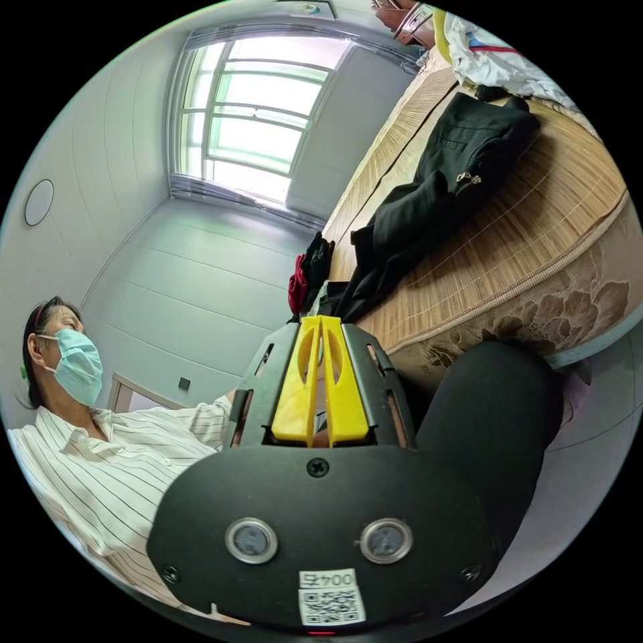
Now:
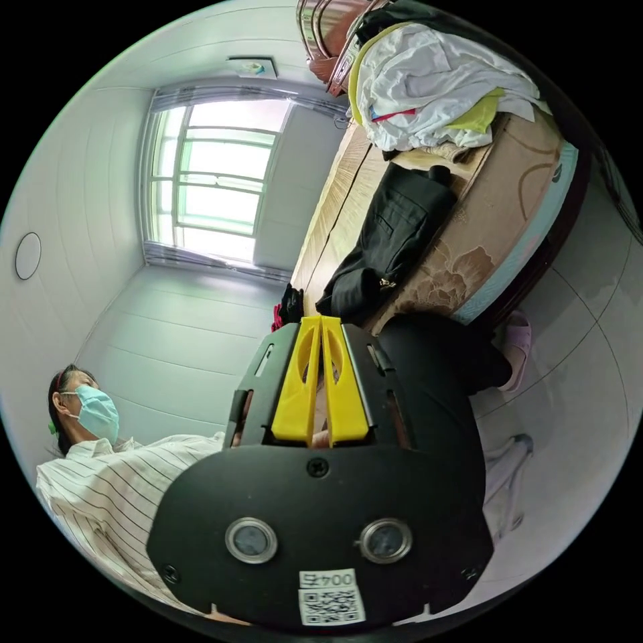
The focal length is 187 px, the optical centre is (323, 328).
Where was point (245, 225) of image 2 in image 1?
[282, 163]
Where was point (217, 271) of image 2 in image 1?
[245, 209]
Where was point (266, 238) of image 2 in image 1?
[304, 179]
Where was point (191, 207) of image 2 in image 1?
[224, 140]
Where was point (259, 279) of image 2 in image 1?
[289, 223]
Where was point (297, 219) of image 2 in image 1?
[342, 164]
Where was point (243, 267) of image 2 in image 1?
[274, 208]
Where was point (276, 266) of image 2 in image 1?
[310, 212]
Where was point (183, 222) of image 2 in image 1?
[214, 154]
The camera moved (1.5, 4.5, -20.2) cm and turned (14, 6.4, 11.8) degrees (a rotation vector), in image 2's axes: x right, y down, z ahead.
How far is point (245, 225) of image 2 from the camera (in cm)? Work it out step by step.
In image 1: (282, 163)
Lens distortion: too large to triangulate
Estimated depth ~ 250.4 cm
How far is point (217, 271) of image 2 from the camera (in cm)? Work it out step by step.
In image 1: (245, 209)
Lens distortion: too large to triangulate
Estimated depth ~ 275.5 cm
